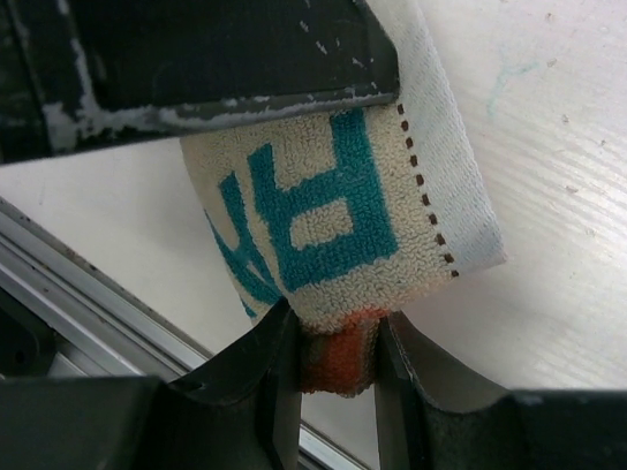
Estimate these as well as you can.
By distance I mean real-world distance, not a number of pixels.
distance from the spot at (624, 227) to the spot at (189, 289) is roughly 16.9 centimeters
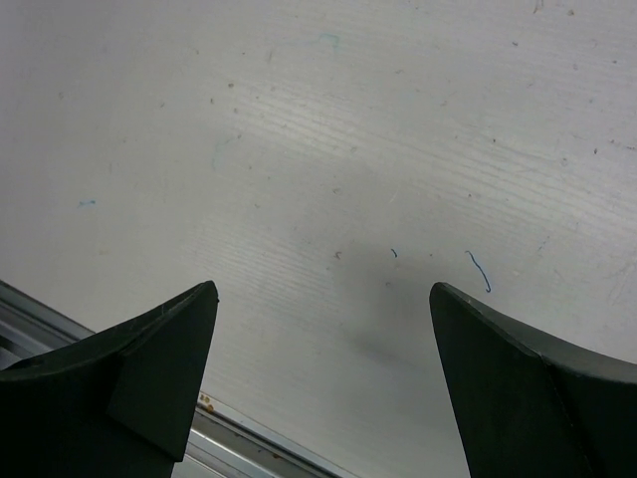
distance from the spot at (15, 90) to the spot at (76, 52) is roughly 6.1 centimeters
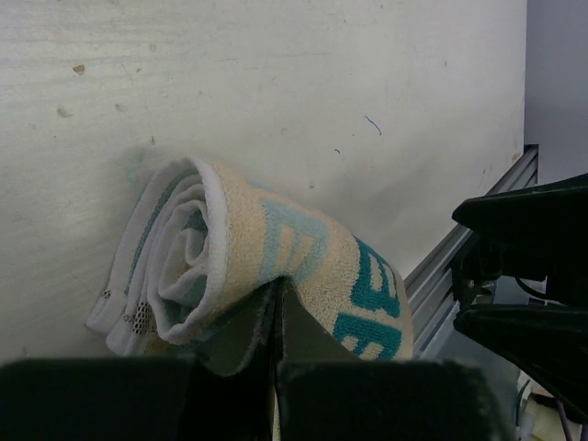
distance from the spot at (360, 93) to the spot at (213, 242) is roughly 16.7 centimeters
